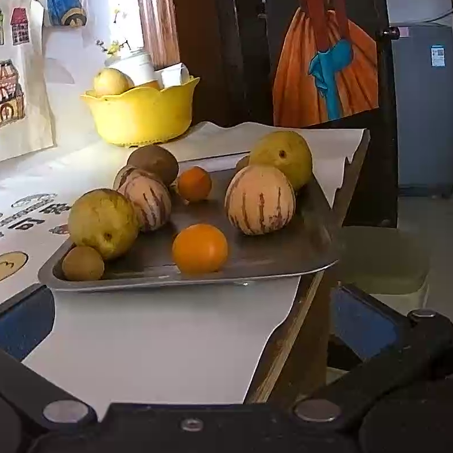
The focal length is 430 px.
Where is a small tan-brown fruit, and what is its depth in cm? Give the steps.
Position in the image: (83, 263)
Edges: (61, 263), (104, 263)
Span in pixels = 104 - 61 = 43 px
Actual span ≈ 2.9 cm
Distance = focal length * actual span / span in pixels = 430 * 2.9 / 43 = 29.0 cm
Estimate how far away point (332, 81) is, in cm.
121.6
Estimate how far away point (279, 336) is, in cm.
20.9
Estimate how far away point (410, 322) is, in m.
0.083
